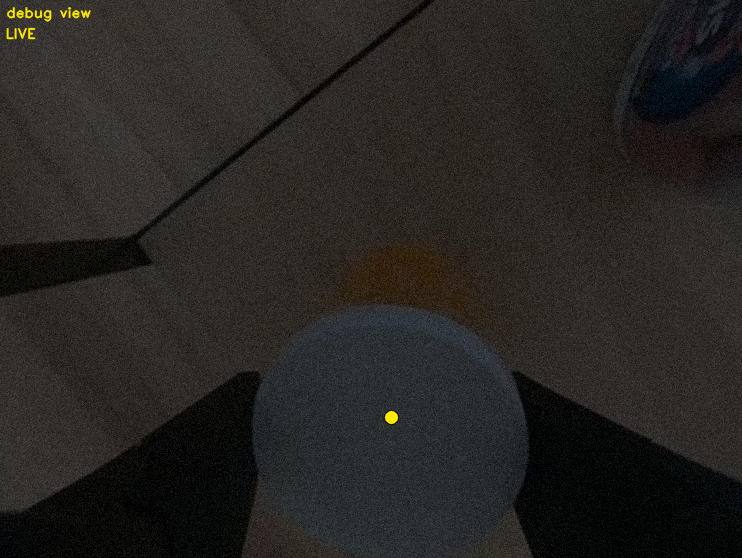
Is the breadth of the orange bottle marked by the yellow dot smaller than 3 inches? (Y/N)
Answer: Y
